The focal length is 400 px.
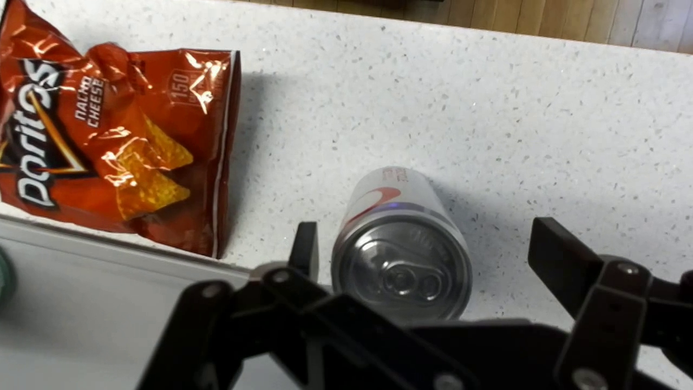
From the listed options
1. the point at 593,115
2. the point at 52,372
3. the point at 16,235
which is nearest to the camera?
the point at 593,115

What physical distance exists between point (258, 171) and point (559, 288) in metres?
0.18

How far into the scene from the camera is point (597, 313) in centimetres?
9.2

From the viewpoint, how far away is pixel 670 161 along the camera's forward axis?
0.793 feet

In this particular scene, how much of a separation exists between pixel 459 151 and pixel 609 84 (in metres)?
0.09

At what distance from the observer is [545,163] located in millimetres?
246

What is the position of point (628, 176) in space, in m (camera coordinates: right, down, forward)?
(0.172, -0.012, 0.245)

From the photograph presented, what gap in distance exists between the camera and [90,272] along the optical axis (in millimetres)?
274

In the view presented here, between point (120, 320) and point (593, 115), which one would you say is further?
point (120, 320)

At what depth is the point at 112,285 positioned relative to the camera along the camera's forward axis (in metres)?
0.28

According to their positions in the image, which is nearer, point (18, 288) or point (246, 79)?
point (246, 79)

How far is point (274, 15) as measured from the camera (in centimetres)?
23.5

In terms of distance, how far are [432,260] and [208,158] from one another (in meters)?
0.14

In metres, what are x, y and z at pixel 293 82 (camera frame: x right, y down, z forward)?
(-0.034, -0.069, 0.243)

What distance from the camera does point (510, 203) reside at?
252mm

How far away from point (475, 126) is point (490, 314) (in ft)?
0.42

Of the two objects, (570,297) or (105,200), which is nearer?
(570,297)

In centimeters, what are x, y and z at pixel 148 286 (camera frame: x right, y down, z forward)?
(-13.8, 6.2, 27.4)

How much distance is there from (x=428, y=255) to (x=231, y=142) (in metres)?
0.13

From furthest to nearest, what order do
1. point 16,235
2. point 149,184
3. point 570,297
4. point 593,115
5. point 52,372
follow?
point 52,372, point 16,235, point 593,115, point 149,184, point 570,297

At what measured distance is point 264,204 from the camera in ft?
0.85

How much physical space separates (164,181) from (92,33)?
11.0 cm

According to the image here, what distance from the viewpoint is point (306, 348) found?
0.10 m
